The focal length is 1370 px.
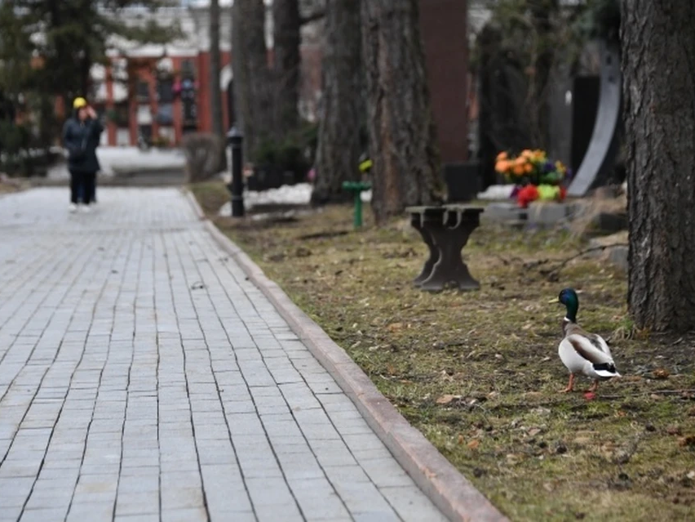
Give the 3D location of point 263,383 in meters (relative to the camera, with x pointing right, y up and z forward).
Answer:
(-0.48, -0.70, 7.78)

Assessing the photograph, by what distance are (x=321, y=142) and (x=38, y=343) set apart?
1421cm

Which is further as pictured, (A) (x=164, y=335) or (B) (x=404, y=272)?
(B) (x=404, y=272)

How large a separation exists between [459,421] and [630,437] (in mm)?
830

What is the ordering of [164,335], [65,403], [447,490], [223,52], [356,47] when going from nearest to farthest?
[447,490]
[65,403]
[164,335]
[356,47]
[223,52]

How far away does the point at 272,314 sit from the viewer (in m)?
10.5

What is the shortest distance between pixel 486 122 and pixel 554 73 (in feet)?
8.28

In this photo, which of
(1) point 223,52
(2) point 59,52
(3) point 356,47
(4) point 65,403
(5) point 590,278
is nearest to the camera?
(4) point 65,403

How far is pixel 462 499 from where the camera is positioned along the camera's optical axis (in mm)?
5039

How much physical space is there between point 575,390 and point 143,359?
116 inches

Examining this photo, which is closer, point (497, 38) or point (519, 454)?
point (519, 454)

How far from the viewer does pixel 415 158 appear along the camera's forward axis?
17.6 m

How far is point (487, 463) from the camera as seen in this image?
5.75 meters

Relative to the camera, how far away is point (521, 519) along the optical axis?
4.87 m

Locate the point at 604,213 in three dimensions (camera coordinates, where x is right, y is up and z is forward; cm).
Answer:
(264, 49, 1410)

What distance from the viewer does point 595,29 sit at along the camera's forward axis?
19769 mm

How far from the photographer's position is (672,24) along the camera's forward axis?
843 centimetres

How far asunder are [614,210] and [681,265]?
5708mm

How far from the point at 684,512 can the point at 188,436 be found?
2.51 meters

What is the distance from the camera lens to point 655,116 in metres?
8.44

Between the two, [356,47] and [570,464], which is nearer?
[570,464]

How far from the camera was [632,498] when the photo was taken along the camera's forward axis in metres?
5.18

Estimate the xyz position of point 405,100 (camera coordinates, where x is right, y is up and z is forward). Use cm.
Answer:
(75, 207, 1759)
